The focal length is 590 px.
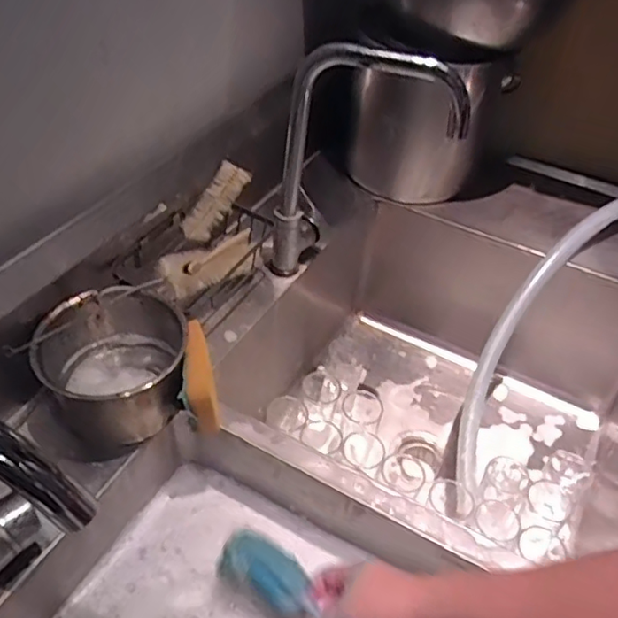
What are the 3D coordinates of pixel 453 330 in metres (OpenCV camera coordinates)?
(0.312, 0.047, 1.269)

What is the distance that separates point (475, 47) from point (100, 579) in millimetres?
855

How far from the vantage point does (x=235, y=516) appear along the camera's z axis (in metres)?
0.711

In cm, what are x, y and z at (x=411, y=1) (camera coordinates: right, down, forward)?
(14.8, -44.5, 85.3)

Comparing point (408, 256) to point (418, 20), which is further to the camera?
point (408, 256)

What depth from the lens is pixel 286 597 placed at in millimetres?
564

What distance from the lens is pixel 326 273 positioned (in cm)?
125.5

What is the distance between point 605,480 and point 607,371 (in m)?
0.248

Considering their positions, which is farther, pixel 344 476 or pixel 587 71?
pixel 587 71

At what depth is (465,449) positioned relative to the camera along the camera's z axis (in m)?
0.869

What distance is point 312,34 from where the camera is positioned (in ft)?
3.827

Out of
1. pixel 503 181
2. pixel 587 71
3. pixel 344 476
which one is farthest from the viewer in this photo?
pixel 503 181

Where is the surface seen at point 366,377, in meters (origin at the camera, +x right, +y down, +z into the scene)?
(0.112, 0.133, 1.143)

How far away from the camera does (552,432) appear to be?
1.068 m

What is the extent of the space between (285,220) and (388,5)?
0.384 metres

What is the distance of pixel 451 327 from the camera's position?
49.72 inches

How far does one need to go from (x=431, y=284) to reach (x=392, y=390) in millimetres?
239

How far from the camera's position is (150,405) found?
0.613 m

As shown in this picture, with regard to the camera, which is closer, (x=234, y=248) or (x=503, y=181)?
(x=234, y=248)

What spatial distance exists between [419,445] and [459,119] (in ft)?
1.910

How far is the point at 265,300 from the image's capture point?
83.5 cm

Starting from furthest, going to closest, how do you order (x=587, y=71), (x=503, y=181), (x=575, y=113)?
(x=503, y=181) > (x=575, y=113) > (x=587, y=71)

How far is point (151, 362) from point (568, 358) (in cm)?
83.2
